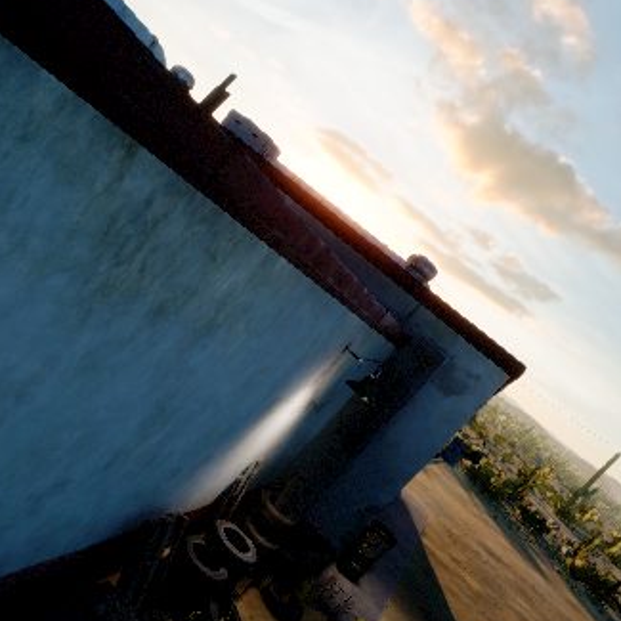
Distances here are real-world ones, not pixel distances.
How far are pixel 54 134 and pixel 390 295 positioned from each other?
8.95 metres

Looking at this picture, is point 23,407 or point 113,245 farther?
point 23,407

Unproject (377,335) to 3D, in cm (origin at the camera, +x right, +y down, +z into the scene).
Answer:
(87, 35, 857)

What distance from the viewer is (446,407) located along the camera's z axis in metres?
10.2

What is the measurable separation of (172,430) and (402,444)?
605 centimetres

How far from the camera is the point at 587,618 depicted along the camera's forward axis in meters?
32.6

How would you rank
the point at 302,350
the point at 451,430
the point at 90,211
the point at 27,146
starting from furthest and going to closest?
the point at 451,430
the point at 302,350
the point at 90,211
the point at 27,146

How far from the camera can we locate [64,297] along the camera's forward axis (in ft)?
8.68

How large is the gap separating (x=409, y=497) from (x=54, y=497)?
20.9 metres

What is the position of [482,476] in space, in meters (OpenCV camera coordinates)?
(11.40, 11.33, 42.90)

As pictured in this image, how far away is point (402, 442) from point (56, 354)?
8.11 m

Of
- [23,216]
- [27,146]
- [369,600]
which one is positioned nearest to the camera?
[27,146]

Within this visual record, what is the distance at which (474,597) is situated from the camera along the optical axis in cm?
1821

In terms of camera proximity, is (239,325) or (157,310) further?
(239,325)

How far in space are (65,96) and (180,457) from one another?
13.8 feet

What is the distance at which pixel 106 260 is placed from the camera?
2712mm

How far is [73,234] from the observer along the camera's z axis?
2.42 meters

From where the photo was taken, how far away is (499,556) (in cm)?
2699

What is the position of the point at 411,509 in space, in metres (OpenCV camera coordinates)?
(3.46, 7.02, 21.91)

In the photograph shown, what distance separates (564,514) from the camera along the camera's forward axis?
259ft

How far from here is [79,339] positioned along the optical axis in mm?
2964

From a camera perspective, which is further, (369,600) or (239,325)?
(369,600)

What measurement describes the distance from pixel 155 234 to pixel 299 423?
20.3 ft
